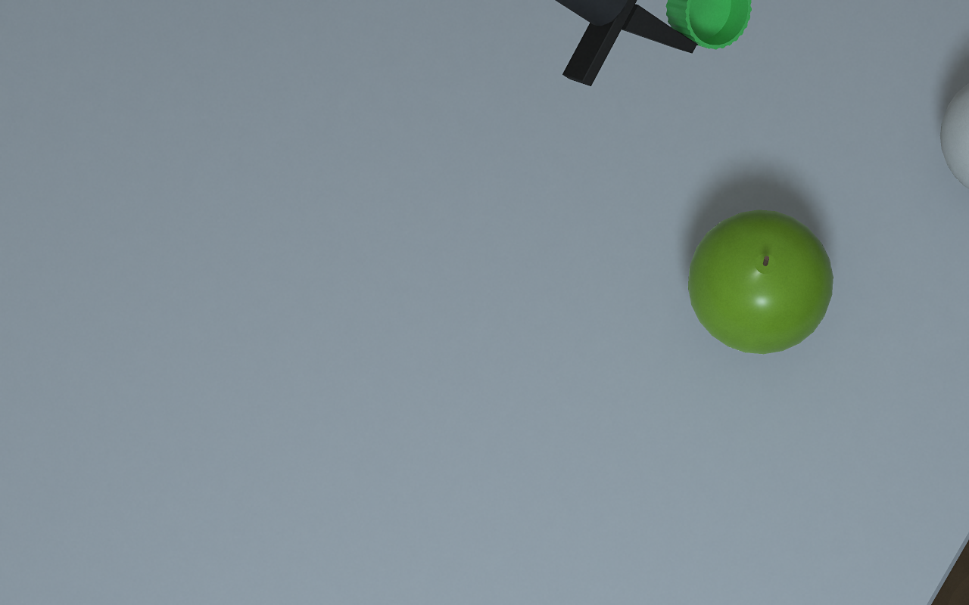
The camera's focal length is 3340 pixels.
From the camera, how far is the spot at column 566, row 570?
[1] 1.72 m [2] 1.06 m [3] 4.49 m [4] 2.78 m
Answer:
1
What distance separates the spot at column 956, row 151 from the camera?
[1] 2.96 m [2] 1.00 m [3] 1.72 m [4] 5.09 m
Answer:
3
Depth reading at the spot at column 886, row 366?
[1] 3.83 m [2] 1.74 m
Answer:
2
Next, the distance between the spot at column 763, row 243 and the spot at column 886, row 366.
[1] 0.05 m [2] 0.11 m
Answer:
2
What's the camera's distance to the spot at column 678, row 23?
[1] 3.37 m [2] 14.18 m [3] 6.91 m [4] 1.64 m
Answer:
4
Estimate the distance between the camera and the spot at column 763, row 243.
[1] 1.00 m [2] 1.69 m
Answer:
2
